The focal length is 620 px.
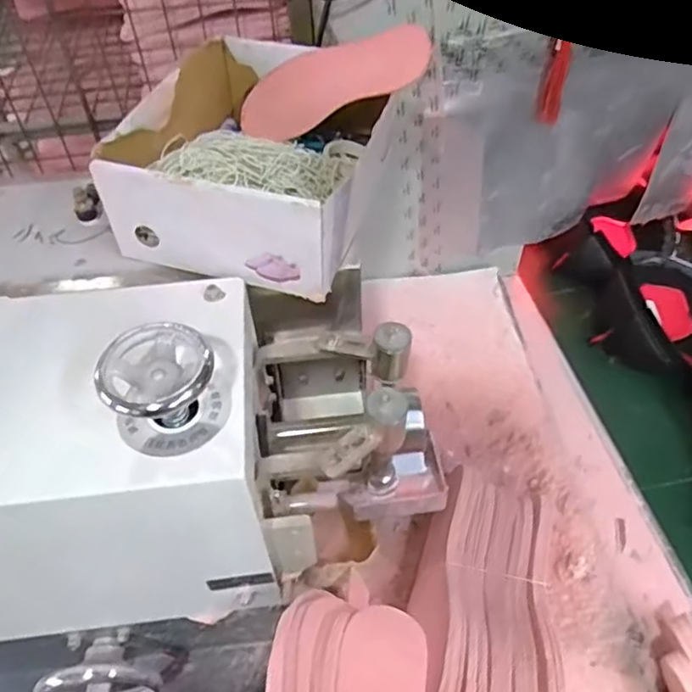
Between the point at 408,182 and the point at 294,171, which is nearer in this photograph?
the point at 294,171

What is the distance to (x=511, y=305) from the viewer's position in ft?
2.665

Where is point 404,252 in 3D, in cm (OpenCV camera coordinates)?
(7.5, -12.2, 81.0)

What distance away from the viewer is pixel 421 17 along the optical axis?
587mm

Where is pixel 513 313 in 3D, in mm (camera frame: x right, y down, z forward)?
(216, -42, 803)

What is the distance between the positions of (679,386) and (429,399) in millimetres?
307

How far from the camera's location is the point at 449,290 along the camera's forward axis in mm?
825

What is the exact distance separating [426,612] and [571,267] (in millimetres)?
545

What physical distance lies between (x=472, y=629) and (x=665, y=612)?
8.38 inches

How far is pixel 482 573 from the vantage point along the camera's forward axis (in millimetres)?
533

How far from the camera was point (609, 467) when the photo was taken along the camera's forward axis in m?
0.673

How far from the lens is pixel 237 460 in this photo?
1.211 ft

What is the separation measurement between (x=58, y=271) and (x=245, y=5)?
42.4cm

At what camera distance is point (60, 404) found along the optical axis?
397 millimetres

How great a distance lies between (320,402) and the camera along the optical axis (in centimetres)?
61.6

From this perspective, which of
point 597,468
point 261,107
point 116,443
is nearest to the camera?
point 116,443

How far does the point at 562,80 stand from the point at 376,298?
33.1 centimetres

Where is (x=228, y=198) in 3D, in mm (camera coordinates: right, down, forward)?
(-79, -100, 422)

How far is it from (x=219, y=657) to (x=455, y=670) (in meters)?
0.243

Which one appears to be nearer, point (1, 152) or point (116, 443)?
point (116, 443)

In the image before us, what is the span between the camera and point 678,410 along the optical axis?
29.43 inches

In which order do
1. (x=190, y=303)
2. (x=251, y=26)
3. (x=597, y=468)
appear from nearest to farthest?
(x=190, y=303) → (x=597, y=468) → (x=251, y=26)
